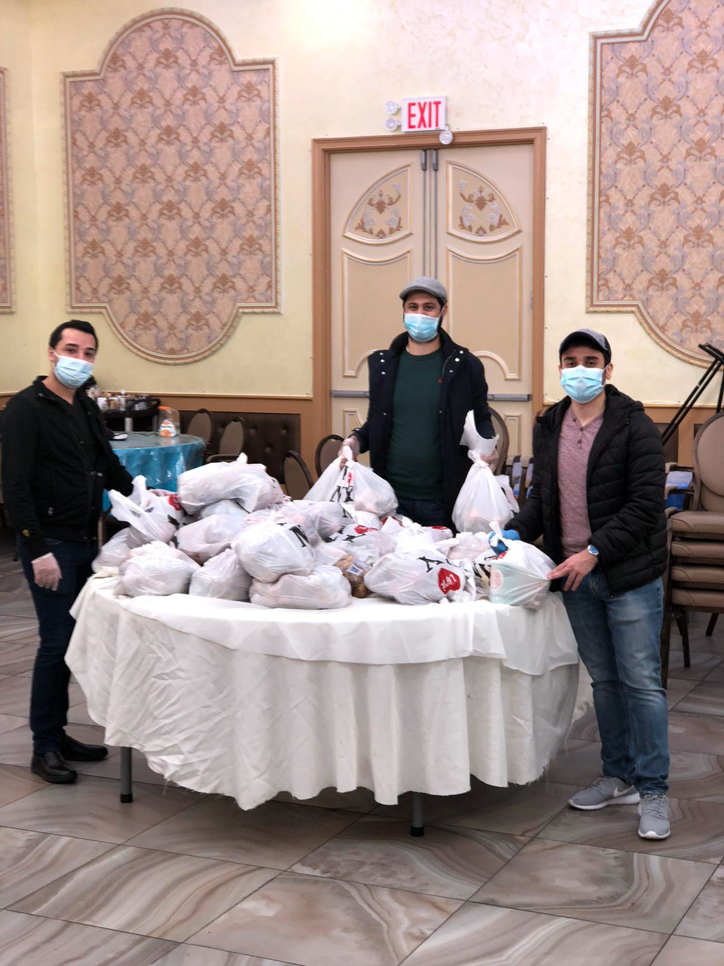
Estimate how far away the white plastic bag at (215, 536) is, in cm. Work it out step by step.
Edges: (183, 552), (242, 518)
Physical size: about 19.4 cm
Apparent size = sqrt((242 - 183)^2 + (552 - 518)^2) = 68 px
Focal length: about 1150 px
Depth = focal length * physical size / apparent size = 1150 * 19.4 / 68 = 328.1 cm
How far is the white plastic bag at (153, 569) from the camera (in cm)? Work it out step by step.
Edges: (119, 571), (199, 568)
Physical size: about 21.4 cm
Apparent size = sqrt((199 - 119)^2 + (571 - 568)^2) = 80 px
Depth = focal length * physical size / apparent size = 1150 * 21.4 / 80 = 307.6 cm
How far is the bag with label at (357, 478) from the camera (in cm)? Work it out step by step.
Edges: (332, 461), (395, 514)
Physical size: about 25.9 cm
Apparent size = sqrt((395 - 332)^2 + (514 - 461)^2) = 82 px
Depth = focal length * physical size / apparent size = 1150 * 25.9 / 82 = 363.2 cm
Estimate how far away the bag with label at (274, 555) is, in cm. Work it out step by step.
Edges: (232, 548), (311, 548)
Physical size: about 20.0 cm
Apparent size = 311 - 232 = 79 px
Depth = focal length * physical size / apparent size = 1150 * 20.0 / 79 = 291.1 cm
